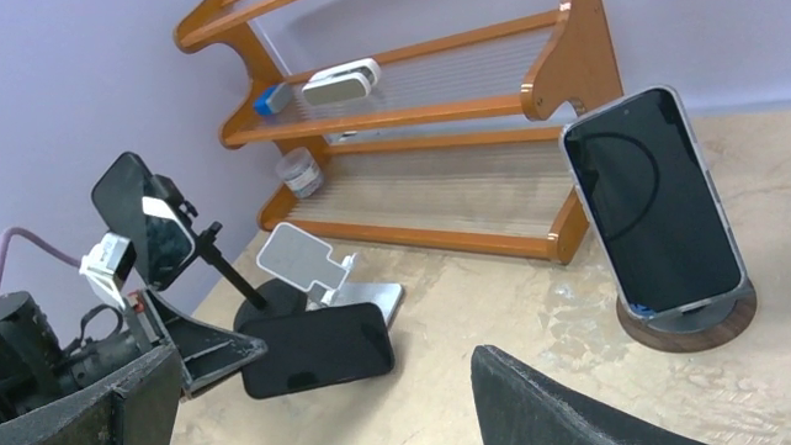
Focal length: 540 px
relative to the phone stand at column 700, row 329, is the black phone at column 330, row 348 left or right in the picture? Left.
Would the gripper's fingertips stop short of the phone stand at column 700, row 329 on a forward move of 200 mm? No.
